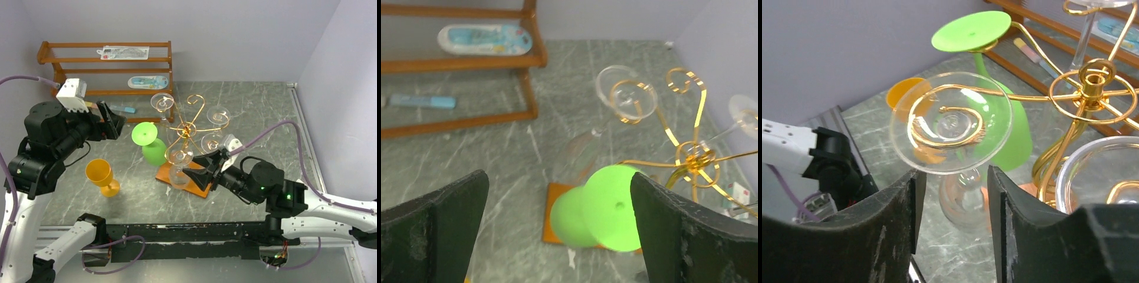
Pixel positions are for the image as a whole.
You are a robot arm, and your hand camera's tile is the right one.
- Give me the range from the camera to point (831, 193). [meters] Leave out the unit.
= 0.469
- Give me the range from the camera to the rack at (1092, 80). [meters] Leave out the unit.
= 0.167
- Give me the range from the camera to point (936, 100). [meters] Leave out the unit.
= 0.159
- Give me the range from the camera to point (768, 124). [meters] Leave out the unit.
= 0.395
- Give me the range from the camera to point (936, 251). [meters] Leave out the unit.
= 0.437
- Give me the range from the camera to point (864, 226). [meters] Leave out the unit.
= 0.066
